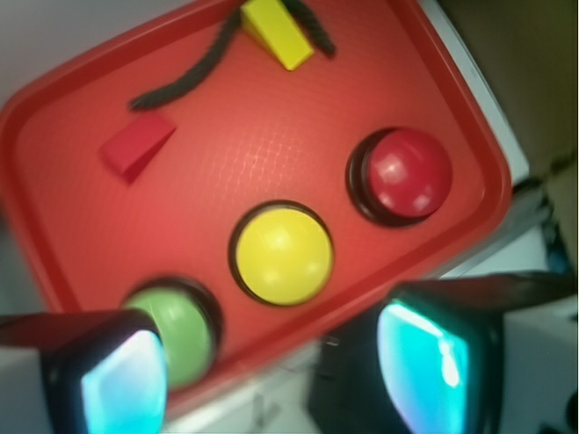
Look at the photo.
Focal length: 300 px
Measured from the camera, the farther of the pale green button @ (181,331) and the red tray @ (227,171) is the red tray.
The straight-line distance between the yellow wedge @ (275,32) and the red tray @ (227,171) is 12.9 centimeters.
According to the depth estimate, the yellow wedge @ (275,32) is 25.3 centimeters from the camera.
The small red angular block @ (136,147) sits 24.6 centimeters from the camera.
